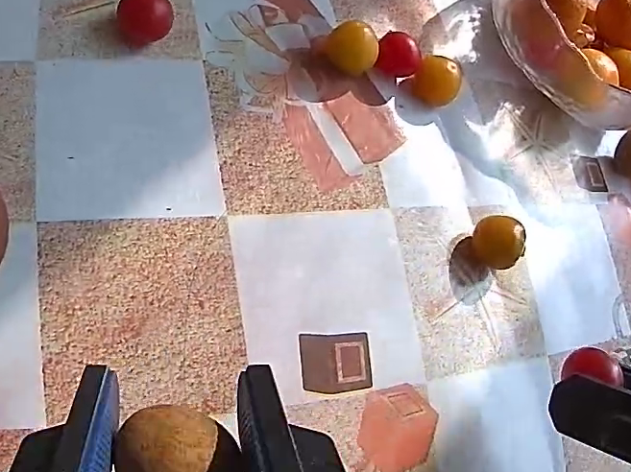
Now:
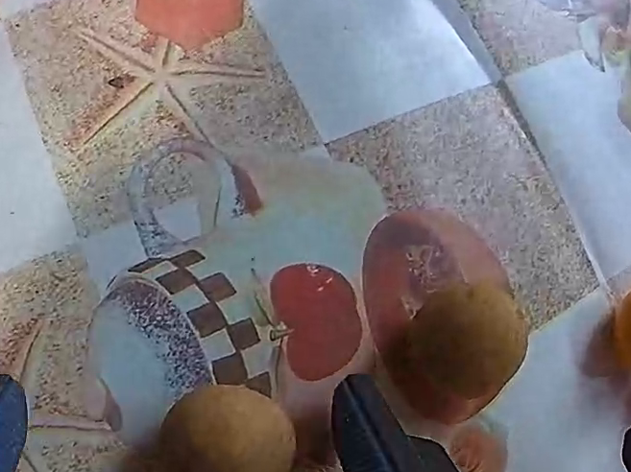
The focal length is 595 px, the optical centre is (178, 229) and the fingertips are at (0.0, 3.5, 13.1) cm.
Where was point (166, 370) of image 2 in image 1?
out of view
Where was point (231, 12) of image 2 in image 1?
[421, 449]
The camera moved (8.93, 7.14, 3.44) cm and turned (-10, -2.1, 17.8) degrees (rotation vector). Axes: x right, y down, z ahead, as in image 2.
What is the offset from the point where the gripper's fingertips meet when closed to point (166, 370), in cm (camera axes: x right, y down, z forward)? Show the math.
Match in image 1: out of view, so can't triangulate
Depth by eye ≈ 12.9 cm
Right of the camera = (x - centre x) * depth / focal length = (166 - 178) * 12.9 / 595 = -0.3 cm
Down from the camera = (y - centre y) * depth / focal length = (370 - 229) * 12.9 / 595 = 3.1 cm
From the fingertips = (right, down, depth) - fingertips = (-0.3, 3.1, 12.9) - (0.0, 3.5, 13.1) = (-0.3, -0.4, -0.2) cm
Between the fingers? yes
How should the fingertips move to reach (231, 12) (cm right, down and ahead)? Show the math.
Match in image 1: (421, 449)
Lens distortion: too large to triangulate
Depth by eye ≈ 15.1 cm
Right of the camera ≈ 1.4 cm
Down from the camera ≈ -5.8 cm
From the fingertips = (right, down, depth) - fingertips = (1.4, -5.8, 15.1) - (0.0, 3.5, 13.1) = (1.4, -9.3, 2.0) cm
Between the fingers? no
